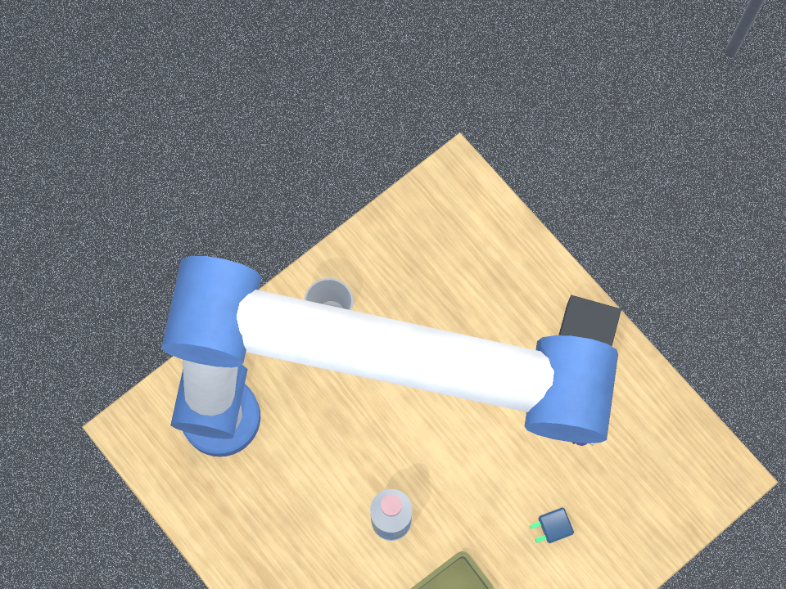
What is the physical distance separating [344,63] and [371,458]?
130.2 centimetres

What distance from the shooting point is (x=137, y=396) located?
7.461 feet

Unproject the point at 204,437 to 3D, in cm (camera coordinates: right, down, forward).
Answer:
(-28.9, 21.9, 222.1)

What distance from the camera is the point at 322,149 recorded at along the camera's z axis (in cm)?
322.8

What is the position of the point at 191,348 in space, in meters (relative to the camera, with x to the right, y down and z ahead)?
(-0.220, 0.059, 1.587)

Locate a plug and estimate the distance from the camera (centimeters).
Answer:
(553, 526), 220.1 centimeters

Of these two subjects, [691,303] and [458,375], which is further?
[691,303]

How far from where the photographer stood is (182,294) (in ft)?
5.24

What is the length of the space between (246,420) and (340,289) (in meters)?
0.25

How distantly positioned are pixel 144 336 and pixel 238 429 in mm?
939

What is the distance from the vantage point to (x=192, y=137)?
3.24 meters

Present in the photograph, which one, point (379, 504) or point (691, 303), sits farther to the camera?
point (691, 303)

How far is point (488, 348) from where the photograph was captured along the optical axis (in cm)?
162.5

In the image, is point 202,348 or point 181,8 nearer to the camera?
point 202,348

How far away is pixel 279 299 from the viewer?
1614mm

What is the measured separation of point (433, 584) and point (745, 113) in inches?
60.72

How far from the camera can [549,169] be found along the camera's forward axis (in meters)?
3.21

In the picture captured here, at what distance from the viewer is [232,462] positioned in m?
2.25
